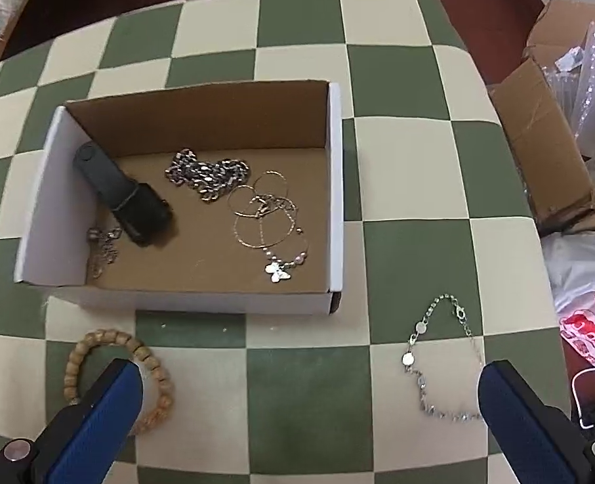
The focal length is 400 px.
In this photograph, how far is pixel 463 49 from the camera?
30.6 cm

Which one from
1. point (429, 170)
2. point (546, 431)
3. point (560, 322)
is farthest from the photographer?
point (560, 322)

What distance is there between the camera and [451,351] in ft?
0.76

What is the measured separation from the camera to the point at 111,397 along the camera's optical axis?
3.43 inches

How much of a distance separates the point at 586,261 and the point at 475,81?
17.53 inches

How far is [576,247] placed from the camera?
0.57 m

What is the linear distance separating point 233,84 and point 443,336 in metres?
0.20

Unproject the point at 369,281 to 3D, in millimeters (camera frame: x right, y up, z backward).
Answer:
(44, -25, -249)

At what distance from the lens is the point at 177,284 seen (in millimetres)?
253

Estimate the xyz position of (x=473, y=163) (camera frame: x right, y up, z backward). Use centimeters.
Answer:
(12.8, 5.8, -27.1)

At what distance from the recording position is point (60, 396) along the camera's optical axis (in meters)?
0.23

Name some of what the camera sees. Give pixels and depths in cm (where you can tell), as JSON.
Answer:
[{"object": "small chain", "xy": [106, 245]}, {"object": "butterfly charm", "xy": [277, 270], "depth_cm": 25.2}, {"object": "silver chain", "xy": [208, 176]}, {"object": "black watch", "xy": [123, 196], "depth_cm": 22.6}, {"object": "cardboard box", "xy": [337, 169], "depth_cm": 19.5}, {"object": "wooden bead bracelet", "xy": [159, 375]}]

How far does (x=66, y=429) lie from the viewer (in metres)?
0.07

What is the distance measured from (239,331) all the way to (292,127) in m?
0.13

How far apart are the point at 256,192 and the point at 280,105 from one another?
6.3 cm

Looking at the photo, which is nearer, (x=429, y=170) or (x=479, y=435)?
(x=479, y=435)

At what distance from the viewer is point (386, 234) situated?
25.7cm

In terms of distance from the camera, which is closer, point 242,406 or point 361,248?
point 242,406
